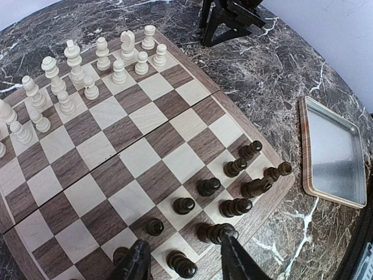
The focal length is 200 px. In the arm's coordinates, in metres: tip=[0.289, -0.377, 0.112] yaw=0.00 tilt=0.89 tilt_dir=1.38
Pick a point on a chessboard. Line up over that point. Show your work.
Chessboard: pixel (146, 156)
Spot straight below the gripper: (166, 240)
Gap right in the picture ~ -0.021 m
Gap up in the picture ~ 0.074 m
Picture right, in the arm's axes = (cos(yaw), sin(yaw)) = (cos(0.00), sin(0.00)) = (1.000, 0.000)
Picture up, in the arm's axes = (-sin(yaw), cos(yaw)) = (0.000, 1.000)
Move = gap right * picture right + gap up * picture up = -0.021 * (1.000, 0.000) + 0.074 * (0.000, 1.000) = (-0.021, 0.074) m
New position = tip + move = (0.289, -0.377) + (-0.021, 0.074) = (0.268, -0.303) m
Length of the move = sqrt((-0.021)**2 + 0.074**2) = 0.077 m
Already lined up (within 0.02 m)? 0.077 >= 0.02, so no
